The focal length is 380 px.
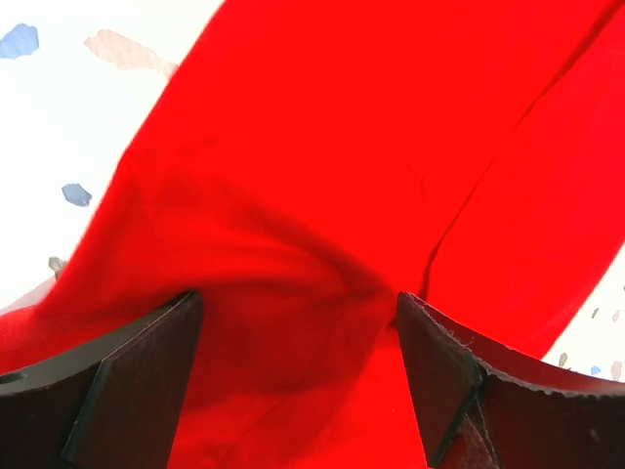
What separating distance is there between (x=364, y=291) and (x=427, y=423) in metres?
0.072

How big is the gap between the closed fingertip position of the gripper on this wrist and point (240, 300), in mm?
25

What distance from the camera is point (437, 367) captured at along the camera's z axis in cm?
10.0

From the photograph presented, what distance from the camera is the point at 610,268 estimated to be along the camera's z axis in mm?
229

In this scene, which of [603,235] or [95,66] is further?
[603,235]

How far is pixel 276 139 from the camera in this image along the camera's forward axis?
151 mm

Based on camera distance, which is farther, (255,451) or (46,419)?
(255,451)

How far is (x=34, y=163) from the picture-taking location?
0.126m

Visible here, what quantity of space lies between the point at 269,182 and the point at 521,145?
13.3cm

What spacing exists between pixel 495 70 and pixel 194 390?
0.195 m

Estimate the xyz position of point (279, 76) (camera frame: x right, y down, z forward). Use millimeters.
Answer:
(-15, -62, 146)

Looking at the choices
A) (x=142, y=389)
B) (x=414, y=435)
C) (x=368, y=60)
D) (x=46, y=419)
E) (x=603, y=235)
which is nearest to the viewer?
(x=46, y=419)

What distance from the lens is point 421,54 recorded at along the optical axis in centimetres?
16.2

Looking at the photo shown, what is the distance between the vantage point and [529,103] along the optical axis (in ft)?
0.622

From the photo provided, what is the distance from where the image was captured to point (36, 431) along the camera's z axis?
60 mm

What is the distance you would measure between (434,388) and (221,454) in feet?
0.376

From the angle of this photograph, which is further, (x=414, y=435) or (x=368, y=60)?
(x=414, y=435)

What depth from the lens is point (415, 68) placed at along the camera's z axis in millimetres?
163

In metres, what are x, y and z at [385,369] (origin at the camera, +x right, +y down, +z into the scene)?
(0.032, 0.063, 0.182)

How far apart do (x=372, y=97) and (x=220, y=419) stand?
0.508 ft

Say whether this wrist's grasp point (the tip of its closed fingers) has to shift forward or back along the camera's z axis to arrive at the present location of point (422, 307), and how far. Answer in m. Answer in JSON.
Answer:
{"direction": "back", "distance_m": 0.026}

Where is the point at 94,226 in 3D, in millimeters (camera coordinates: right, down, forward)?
(-77, -4, 129)

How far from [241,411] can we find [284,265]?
7.1 cm

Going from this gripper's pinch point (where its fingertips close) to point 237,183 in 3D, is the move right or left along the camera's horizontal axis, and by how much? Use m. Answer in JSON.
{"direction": "left", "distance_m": 0.022}

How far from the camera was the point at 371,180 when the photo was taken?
0.170 metres

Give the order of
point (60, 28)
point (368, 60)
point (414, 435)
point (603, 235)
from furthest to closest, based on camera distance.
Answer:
point (603, 235)
point (414, 435)
point (368, 60)
point (60, 28)

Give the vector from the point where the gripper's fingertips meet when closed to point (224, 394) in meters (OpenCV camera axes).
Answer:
(-0.033, 0.044, 0.016)
